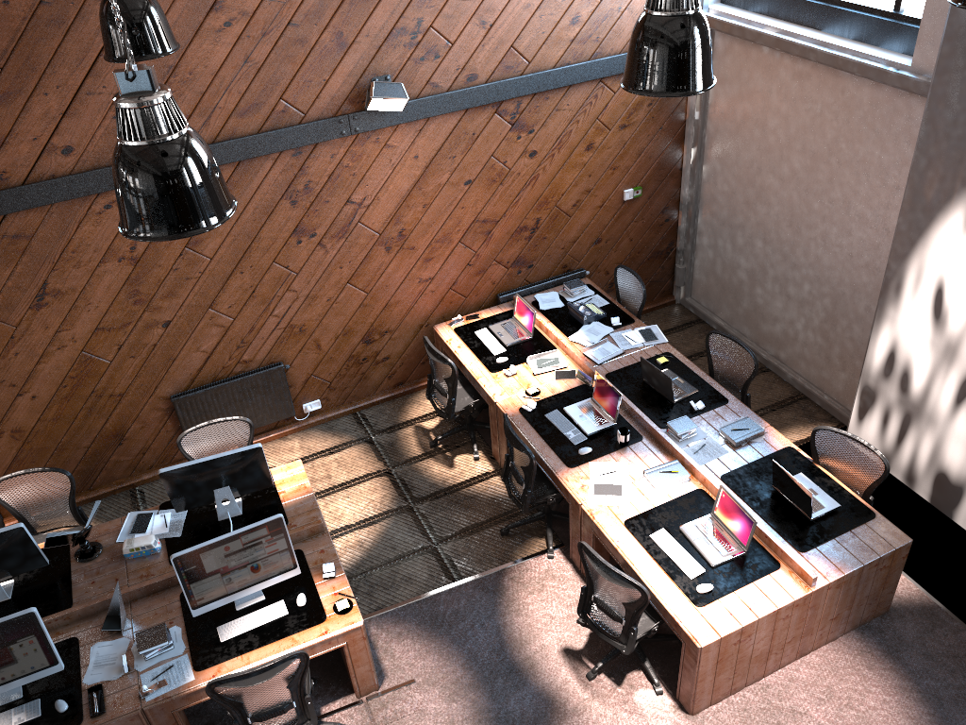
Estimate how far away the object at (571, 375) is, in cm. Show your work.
Edges: (555, 372), (592, 379)
Real size ≈ 32.9 cm
Size in the image = √((592 - 555)² + (379 - 372)²) = 38 px
Focal length ≈ 840 px
Depth = focal length · real size / size in the image = 840 · 32.9 / 38 = 727.3 cm
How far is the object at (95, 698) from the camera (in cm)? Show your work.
Edges: (94, 684), (98, 716)
Real size ≈ 18.8 cm
Size in the image = √((98 - 94)² + (716 - 684)²) = 32 px
Depth = focal length · real size / size in the image = 840 · 18.8 / 32 = 493.5 cm
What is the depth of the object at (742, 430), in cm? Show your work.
Edges: (726, 442), (760, 425)
Real size ≈ 29.9 cm
Size in the image = √((760 - 726)² + (442 - 425)²) = 38 px
Depth = focal length · real size / size in the image = 840 · 29.9 / 38 = 660.9 cm
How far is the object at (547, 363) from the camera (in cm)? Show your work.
Edges: (528, 366), (565, 357)
Real size ≈ 34.0 cm
Size in the image = √((565 - 528)² + (366 - 357)²) = 38 px
Depth = focal length · real size / size in the image = 840 · 34.0 / 38 = 751.6 cm
